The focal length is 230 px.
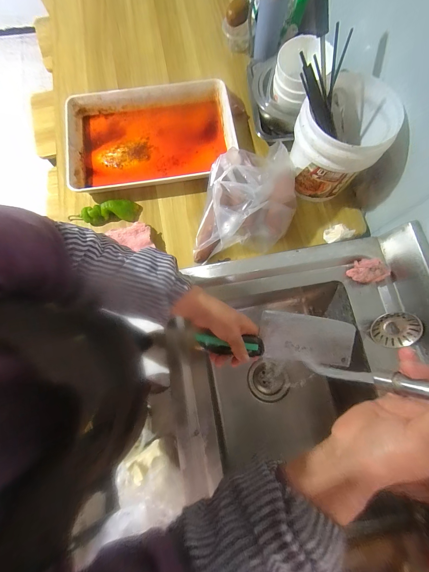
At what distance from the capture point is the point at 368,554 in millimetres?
317

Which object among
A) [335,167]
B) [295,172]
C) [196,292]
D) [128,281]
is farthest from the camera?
[295,172]

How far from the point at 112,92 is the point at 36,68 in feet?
2.288

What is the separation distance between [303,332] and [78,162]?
0.575 metres

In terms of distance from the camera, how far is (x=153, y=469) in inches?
27.45

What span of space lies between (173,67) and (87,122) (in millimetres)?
331

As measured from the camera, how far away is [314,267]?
438mm

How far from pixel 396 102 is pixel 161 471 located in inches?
39.83

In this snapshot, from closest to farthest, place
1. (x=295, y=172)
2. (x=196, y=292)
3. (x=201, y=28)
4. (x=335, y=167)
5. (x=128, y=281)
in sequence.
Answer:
(x=128, y=281) → (x=196, y=292) → (x=335, y=167) → (x=295, y=172) → (x=201, y=28)

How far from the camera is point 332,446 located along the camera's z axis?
226 mm

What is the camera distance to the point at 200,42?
0.630m

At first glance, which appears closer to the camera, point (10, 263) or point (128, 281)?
point (10, 263)

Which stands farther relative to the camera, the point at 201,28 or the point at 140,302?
the point at 201,28

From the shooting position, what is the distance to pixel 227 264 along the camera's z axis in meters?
0.443

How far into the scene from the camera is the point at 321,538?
18.7 cm

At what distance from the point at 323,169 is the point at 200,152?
10.54 inches

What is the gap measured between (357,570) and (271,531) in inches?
9.96

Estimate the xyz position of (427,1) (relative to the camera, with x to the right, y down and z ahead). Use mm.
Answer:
(753, -1005, 821)

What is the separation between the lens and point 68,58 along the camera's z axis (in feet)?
2.122

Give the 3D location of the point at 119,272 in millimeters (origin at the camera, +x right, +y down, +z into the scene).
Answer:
(-120, -18, 294)

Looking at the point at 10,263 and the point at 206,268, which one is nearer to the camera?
the point at 10,263

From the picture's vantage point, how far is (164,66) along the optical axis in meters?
0.664

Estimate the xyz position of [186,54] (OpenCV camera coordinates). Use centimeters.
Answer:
(-7.7, -64.2, 64.4)
